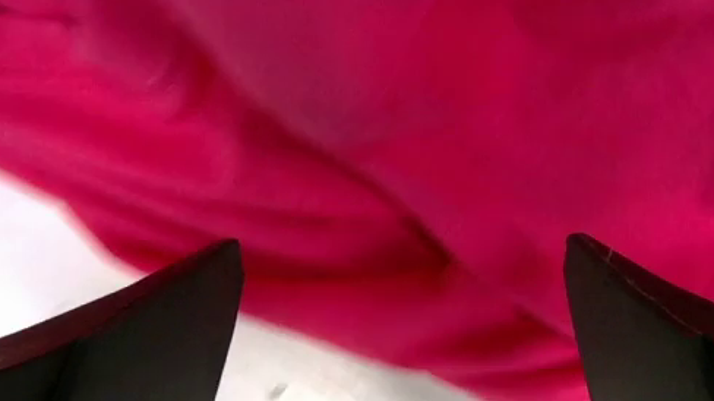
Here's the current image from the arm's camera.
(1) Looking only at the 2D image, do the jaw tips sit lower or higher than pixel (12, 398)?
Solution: In the 2D image, the jaw tips appear higher than pixel (12, 398).
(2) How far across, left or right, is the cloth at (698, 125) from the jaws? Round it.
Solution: That's 8 centimeters to the right.
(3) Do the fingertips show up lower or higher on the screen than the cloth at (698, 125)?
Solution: In the picture, the fingertips appear lower than the cloth at (698, 125).
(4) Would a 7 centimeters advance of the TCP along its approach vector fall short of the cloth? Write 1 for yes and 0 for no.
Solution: 0
